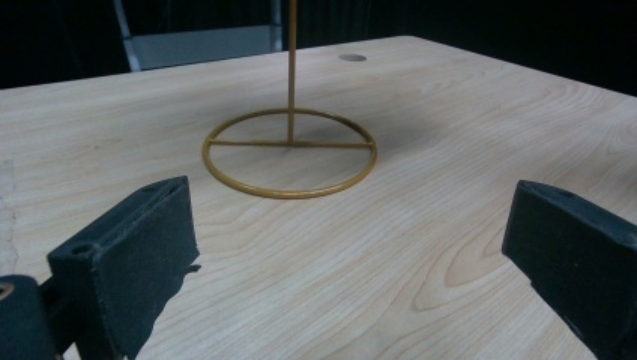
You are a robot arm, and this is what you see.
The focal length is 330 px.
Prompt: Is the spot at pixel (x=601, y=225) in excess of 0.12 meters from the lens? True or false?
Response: False

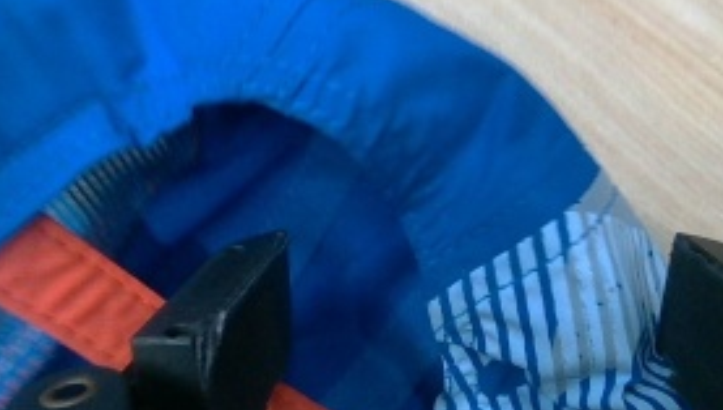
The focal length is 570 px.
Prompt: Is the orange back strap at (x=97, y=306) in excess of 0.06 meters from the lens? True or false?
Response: True

